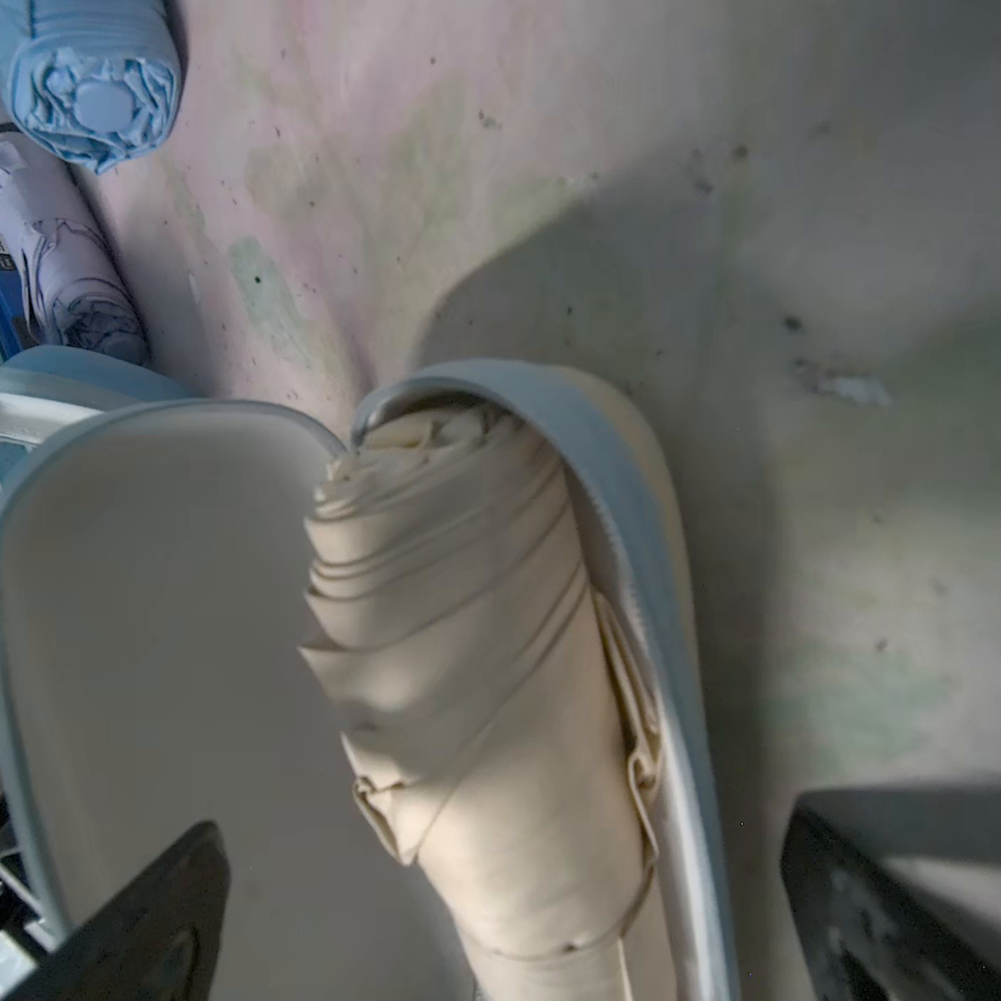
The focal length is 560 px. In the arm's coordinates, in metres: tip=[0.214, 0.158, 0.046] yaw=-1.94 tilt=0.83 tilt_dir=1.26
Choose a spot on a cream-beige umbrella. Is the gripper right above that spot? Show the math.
Cream-beige umbrella: at (463, 649)
Where the gripper would land: (494, 840)
Error right in the picture ~ -0.005 m
Error up in the picture ~ 0.036 m
Picture right, in the arm's axes = (cos(yaw), sin(yaw)) = (cos(-1.94), sin(-1.94)) = (-0.361, -0.933)
Picture up, in the arm's axes = (-sin(yaw), cos(yaw)) = (0.933, -0.361)
Move = error right * picture right + error up * picture up = -0.005 * (-0.361, -0.933) + 0.036 * (0.933, -0.361) = (0.035, -0.008) m
Goal = tip + move = (0.214, 0.158) + (0.035, -0.008) = (0.249, 0.150) m
Length of the move = sqrt(0.035**2 + (-0.008)**2) = 0.036 m
Lined up (within 0.02 m)? 0.036 >= 0.02, so no
